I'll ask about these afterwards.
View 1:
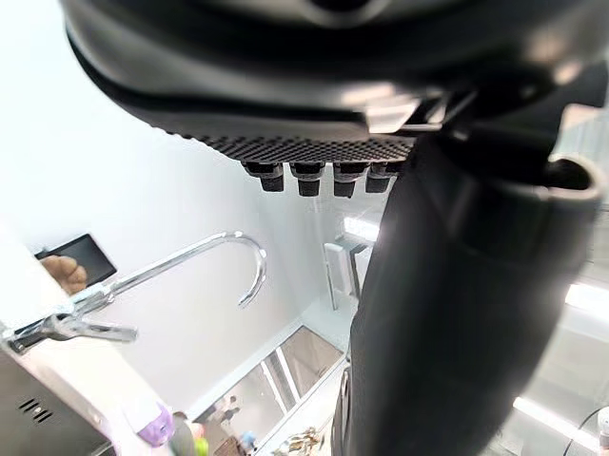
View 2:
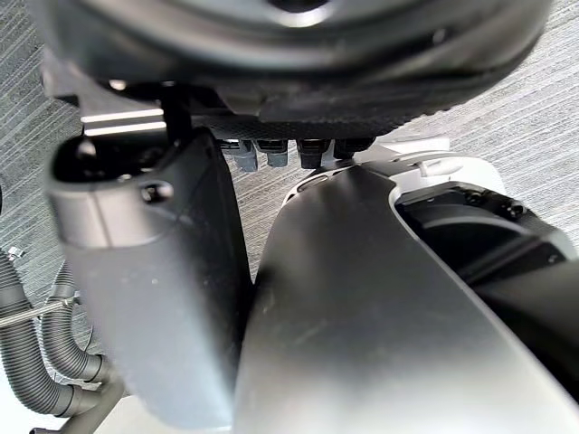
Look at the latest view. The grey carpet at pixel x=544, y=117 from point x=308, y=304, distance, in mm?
Approximately 793 millimeters.

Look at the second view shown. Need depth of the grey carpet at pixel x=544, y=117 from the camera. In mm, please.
About 584 millimeters from the camera.

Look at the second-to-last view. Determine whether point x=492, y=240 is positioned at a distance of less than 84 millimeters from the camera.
Yes.

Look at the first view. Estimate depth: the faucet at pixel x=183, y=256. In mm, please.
It's 544 millimeters away.

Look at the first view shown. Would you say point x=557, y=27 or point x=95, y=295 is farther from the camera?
Point x=95, y=295, by depth.

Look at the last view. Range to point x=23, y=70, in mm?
677 millimeters, roughly.

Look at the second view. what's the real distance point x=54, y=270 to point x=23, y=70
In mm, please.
About 585 millimeters apart.

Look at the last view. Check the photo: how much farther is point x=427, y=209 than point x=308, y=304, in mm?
Roughly 42 millimeters farther from the camera.

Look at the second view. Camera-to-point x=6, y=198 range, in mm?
Around 802 millimeters.

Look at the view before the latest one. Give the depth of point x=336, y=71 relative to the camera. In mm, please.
Depth: 43 millimeters.

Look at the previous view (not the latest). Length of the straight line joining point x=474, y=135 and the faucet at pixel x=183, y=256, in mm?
Estimated: 574 millimeters.

